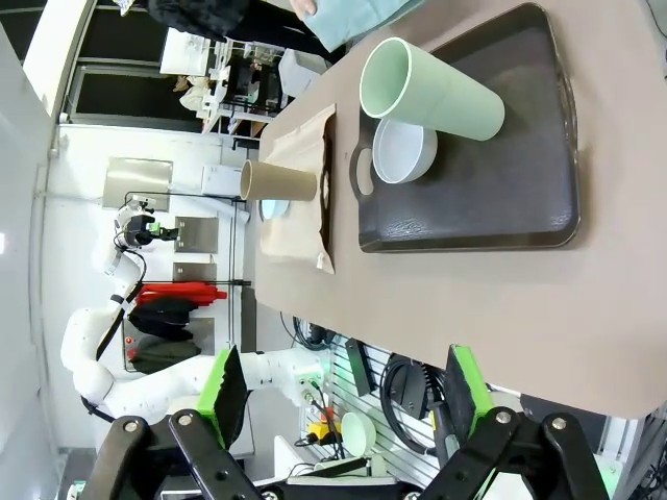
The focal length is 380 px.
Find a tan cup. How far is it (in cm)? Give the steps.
Position in the image: (265, 181)
Edge pixels: (278, 167), (278, 199)
Apparent size = 199 - 167 = 32 px
Real size ~ 7.0 cm
Depth = focal length * real size / apparent size = 380 * 7.0 / 32 = 83.1 cm
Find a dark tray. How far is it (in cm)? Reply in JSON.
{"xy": [503, 192], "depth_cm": 40.7}
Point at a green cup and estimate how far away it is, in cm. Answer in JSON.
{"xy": [409, 85], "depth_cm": 31.5}
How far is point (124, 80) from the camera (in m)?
3.703
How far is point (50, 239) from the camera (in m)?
3.358
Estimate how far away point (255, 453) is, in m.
4.238
